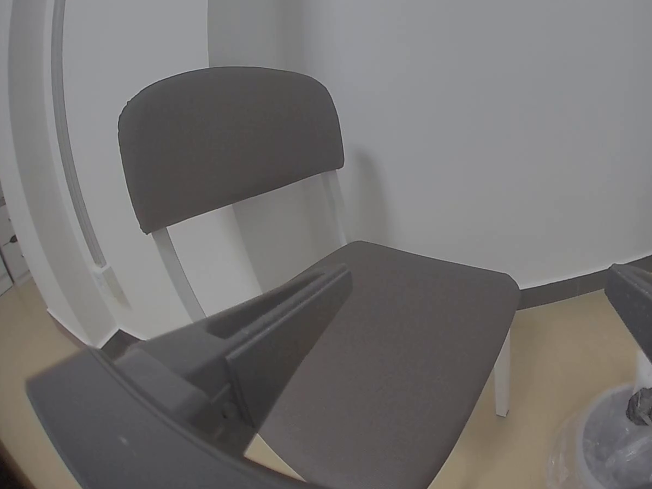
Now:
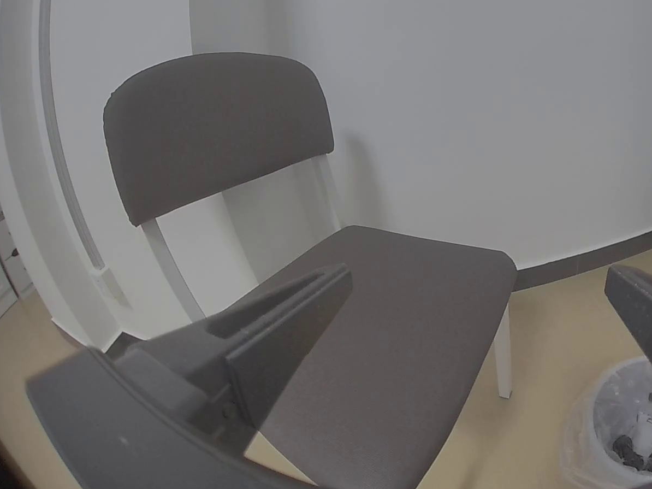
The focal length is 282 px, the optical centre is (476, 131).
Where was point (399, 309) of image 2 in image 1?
[404, 326]
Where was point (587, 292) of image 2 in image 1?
[586, 315]
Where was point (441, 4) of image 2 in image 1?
[453, 26]
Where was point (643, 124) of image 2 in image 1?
[647, 149]
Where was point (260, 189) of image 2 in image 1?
[269, 201]
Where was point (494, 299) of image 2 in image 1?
[497, 320]
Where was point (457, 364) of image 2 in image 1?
[461, 382]
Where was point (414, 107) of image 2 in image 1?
[423, 126]
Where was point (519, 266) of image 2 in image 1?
[521, 286]
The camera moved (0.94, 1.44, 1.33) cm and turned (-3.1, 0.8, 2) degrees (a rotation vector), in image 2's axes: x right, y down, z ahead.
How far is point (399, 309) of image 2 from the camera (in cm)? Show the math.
Match in image 1: (404, 326)
Lens distortion: too large to triangulate
Estimated depth ≈ 32.3 cm
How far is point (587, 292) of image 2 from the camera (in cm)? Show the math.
Match in image 1: (586, 315)
Lens distortion: too large to triangulate
Estimated depth ≈ 81.7 cm
